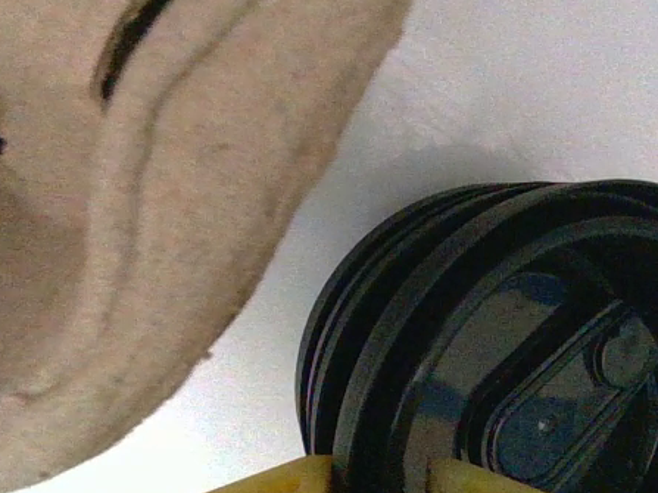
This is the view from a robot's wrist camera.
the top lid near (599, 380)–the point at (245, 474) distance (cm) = 9.3
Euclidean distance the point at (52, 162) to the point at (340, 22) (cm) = 6.0
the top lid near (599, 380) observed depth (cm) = 11.2
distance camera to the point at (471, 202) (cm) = 9.7
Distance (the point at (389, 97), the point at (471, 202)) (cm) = 4.6
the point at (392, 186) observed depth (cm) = 13.8
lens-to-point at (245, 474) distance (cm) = 15.2
